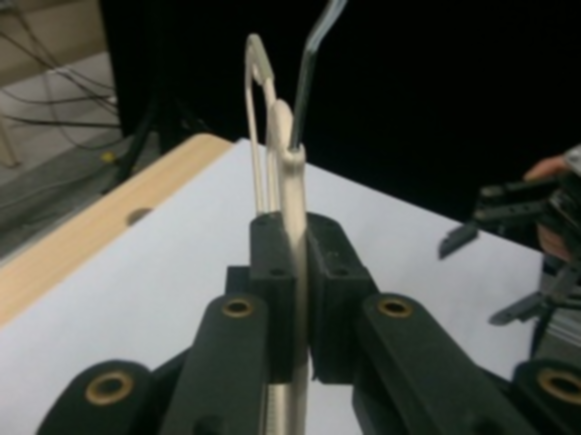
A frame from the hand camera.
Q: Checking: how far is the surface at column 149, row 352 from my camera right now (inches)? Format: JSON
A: {"result_in": 15.6}
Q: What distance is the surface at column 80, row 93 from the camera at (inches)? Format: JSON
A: {"result_in": 78.0}
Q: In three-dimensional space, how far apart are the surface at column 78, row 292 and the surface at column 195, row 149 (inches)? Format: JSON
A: {"result_in": 13.6}
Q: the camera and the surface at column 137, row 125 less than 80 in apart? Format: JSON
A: {"result": true}
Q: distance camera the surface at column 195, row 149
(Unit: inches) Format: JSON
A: {"result_in": 27.5}
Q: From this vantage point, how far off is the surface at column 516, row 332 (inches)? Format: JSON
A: {"result_in": 18.9}
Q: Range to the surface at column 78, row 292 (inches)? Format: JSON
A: {"result_in": 17.2}
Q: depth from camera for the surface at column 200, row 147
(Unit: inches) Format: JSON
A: {"result_in": 27.7}
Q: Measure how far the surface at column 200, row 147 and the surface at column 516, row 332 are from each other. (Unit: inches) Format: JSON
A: {"result_in": 21.6}
